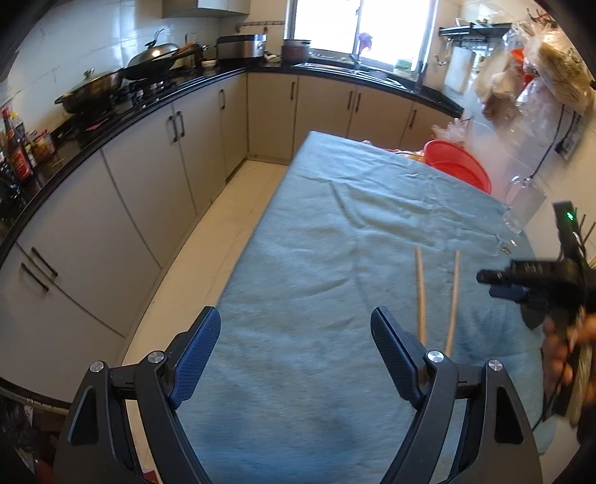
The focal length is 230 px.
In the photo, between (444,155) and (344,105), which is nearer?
(444,155)

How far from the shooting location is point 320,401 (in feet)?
0.628

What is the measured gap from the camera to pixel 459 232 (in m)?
0.375

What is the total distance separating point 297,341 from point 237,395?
0.087 meters

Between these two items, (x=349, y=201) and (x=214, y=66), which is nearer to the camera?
(x=349, y=201)

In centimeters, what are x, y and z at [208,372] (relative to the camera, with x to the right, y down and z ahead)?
(-9.0, 12.8, 19.8)

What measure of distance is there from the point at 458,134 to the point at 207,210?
5.195 ft

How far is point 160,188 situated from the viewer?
33.29 inches

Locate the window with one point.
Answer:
[358,25]

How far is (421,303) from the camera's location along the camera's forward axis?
26.8 cm

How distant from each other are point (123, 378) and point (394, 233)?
376 mm

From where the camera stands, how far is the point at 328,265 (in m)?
0.298

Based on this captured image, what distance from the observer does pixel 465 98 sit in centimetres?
92.8

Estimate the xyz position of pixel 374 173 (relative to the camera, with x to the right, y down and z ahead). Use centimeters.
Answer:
(17.1, -16.2, 45.8)

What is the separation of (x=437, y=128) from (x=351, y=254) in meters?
1.266

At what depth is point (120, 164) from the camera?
58.0cm

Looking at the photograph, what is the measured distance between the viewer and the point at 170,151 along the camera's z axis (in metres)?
0.833

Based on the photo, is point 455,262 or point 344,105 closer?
point 455,262
